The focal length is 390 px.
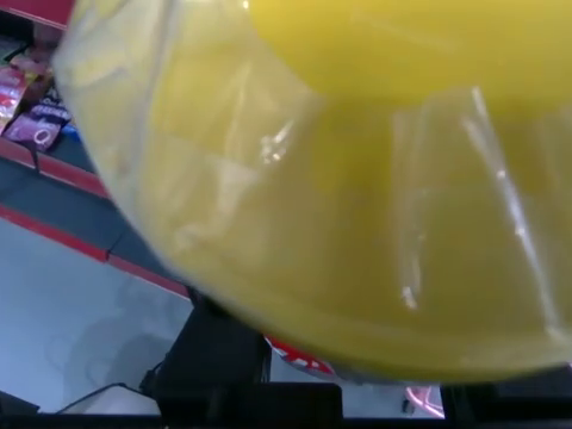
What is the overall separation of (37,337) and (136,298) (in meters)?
0.291

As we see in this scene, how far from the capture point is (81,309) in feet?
3.884

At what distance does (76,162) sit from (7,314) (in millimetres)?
677

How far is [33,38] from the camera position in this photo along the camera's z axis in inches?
39.08

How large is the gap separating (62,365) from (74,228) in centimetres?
38.1

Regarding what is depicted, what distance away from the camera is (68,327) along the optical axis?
46.04 inches

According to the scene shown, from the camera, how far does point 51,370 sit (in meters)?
1.126

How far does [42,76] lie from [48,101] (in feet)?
0.220

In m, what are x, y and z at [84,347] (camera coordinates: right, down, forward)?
(-0.565, 0.374, 1.145)

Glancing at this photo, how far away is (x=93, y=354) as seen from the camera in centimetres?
113.5

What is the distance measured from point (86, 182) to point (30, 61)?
13.61 inches

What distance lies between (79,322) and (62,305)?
0.248 ft

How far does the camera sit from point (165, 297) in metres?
1.163

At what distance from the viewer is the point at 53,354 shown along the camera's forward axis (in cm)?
114.5

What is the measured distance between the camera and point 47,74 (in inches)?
35.51

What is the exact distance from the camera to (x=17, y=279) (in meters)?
1.231

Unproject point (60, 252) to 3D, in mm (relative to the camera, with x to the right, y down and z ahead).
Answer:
(-685, 115, 1246)

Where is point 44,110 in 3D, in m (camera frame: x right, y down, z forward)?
(-0.503, -0.218, 0.857)
